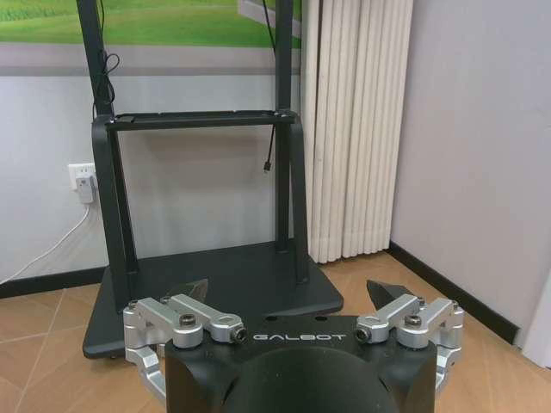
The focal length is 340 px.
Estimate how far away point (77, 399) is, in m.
0.77
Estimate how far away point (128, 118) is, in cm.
86.1
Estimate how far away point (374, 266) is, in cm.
131.9
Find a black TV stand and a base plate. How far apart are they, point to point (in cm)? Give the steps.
Black TV stand: at (269, 277), depth ≈ 108.7 cm
Base plate: at (251, 277), depth ≈ 108.7 cm
Difference in the image plane ≈ 5.5 cm
Depth difference = 108.7 - 108.7 = 0.0 cm
Total distance = sqrt(difference in the image plane^2 + depth difference^2) = sqrt(5.5^2 + 0.0^2) = 5.5 cm
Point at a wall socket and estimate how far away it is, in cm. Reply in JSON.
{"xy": [77, 169], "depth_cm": 105.1}
